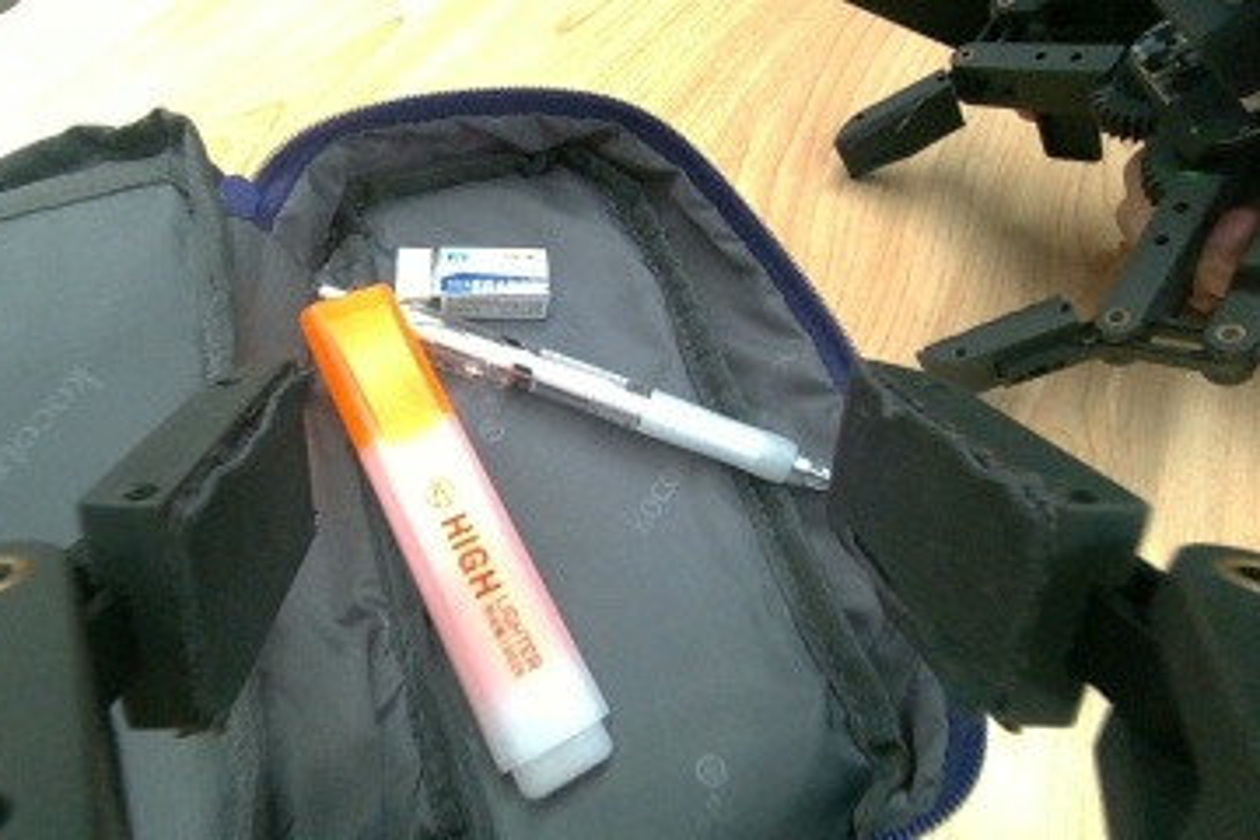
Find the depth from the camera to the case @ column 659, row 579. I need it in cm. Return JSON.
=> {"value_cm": 18.4}
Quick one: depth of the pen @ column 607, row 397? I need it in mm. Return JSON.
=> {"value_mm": 196}
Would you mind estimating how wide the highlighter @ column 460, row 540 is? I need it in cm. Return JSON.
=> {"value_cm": 2.4}
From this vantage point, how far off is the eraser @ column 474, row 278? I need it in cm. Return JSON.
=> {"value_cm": 21.3}
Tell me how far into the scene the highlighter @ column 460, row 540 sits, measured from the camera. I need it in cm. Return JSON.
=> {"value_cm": 16.5}
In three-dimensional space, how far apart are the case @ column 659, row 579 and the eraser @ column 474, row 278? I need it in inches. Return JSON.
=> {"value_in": 3.8}
